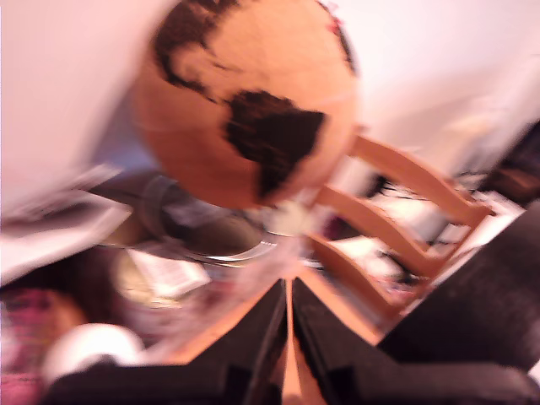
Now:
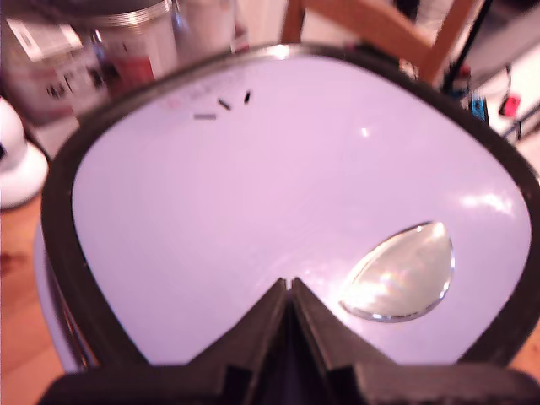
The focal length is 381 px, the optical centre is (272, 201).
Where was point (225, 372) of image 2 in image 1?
on the gripper
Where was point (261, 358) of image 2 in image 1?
on the gripper
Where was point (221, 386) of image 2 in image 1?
on the gripper
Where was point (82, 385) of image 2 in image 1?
on the gripper
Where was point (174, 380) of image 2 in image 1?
on the gripper
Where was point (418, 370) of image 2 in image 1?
on the gripper
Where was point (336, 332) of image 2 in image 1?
on the gripper
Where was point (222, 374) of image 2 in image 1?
on the gripper
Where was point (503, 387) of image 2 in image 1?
on the gripper
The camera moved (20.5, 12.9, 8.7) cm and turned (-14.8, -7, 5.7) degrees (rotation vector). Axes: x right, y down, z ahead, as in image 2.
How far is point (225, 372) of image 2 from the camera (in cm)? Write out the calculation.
Match in image 1: it moves with the camera, so can't triangulate
Estimated depth ≈ 5.8 cm
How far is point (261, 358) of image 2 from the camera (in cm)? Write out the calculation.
Match in image 1: it moves with the camera, so can't triangulate
Estimated depth ≈ 8.3 cm
